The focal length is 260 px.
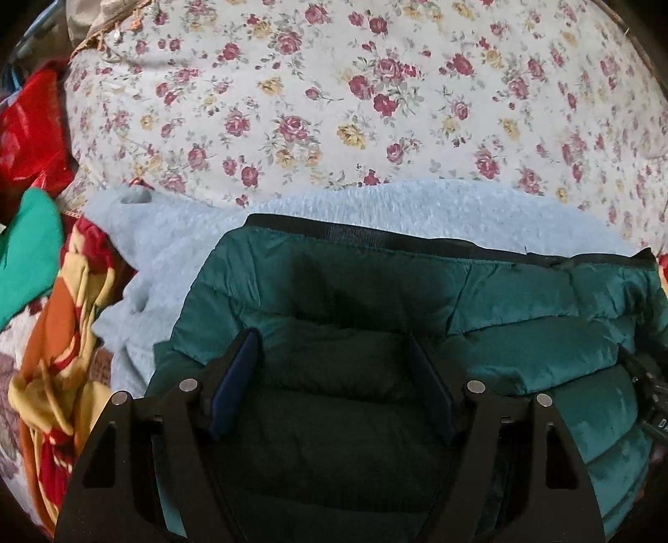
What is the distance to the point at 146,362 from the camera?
6.26 inches

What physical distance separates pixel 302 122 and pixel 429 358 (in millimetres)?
224

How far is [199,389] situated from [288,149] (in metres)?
0.216

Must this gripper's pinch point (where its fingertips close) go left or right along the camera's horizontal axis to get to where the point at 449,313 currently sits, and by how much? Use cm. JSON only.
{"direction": "right", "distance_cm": 5.7}

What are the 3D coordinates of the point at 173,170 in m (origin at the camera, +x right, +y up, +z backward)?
(-0.176, 0.115, -0.232)

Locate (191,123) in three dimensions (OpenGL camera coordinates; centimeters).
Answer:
(-15.5, 16.7, -21.9)

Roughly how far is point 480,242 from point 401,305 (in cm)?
13.3

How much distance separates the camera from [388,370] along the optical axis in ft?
0.325

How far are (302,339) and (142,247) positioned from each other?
198mm

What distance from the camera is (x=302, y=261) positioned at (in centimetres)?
12.3

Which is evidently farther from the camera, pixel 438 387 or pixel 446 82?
pixel 446 82

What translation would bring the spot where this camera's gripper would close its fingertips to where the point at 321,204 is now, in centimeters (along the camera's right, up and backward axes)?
(-0.7, 9.2, -7.8)

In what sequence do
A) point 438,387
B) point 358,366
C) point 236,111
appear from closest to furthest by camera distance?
point 438,387 → point 358,366 → point 236,111

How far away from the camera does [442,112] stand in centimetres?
19.2

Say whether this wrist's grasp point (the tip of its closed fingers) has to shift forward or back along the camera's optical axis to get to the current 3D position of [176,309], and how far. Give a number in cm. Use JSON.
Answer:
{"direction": "forward", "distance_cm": 6.4}

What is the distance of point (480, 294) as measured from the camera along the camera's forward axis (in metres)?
0.113

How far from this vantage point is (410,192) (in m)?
0.205

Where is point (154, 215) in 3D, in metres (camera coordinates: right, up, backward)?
(-0.168, 0.055, -0.199)

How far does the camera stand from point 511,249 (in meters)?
0.188

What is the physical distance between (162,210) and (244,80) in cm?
16.1

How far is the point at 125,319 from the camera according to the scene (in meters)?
0.181

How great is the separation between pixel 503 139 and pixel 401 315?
22.5 cm

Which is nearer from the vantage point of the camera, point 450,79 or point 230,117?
point 450,79

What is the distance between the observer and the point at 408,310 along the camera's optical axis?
11.4 centimetres

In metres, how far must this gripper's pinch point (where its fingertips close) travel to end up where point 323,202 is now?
0.123

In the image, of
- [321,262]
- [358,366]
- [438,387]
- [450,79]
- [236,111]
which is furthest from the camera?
[236,111]

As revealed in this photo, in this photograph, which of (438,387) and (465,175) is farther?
(465,175)
